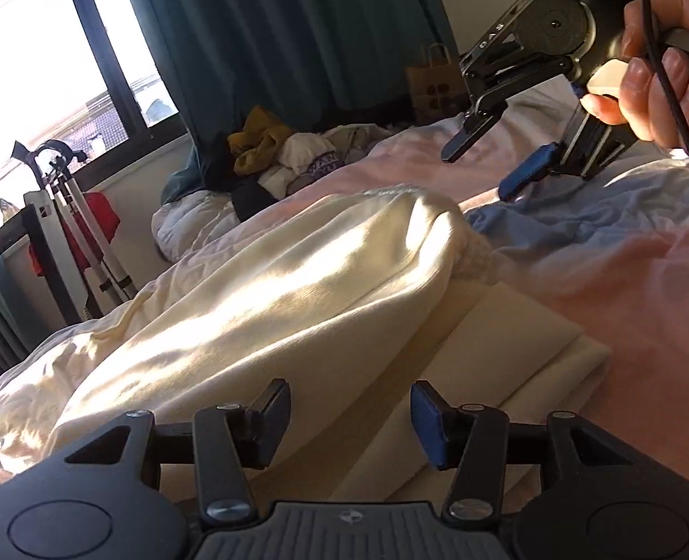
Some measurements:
| far object point (x=568, y=150) vs point (x=472, y=150) | Point (x=472, y=150) |
| d(point (x=388, y=511), point (x=472, y=150)) | 60.1 cm |
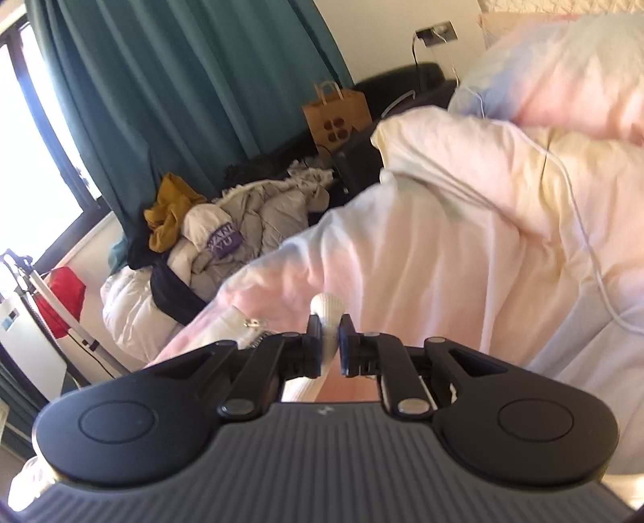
| far object point (x=118, y=124) vs point (x=491, y=116) | Point (x=118, y=124) |
| d(point (x=351, y=45), point (x=491, y=116)) | 125.9 cm |
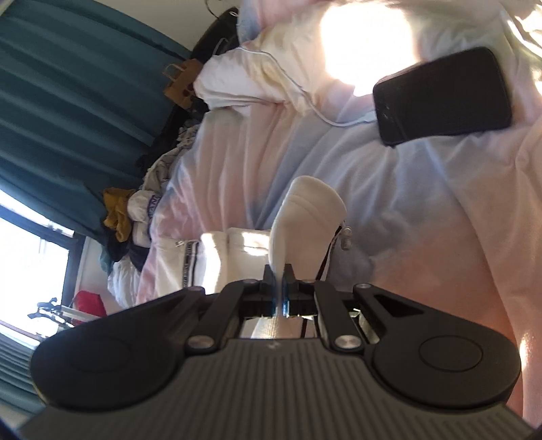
| far object point (x=196, y=11) vs point (x=470, y=170) | Point (x=196, y=11) |
| d(point (x=196, y=11), point (x=376, y=116)) | 150.9 cm |
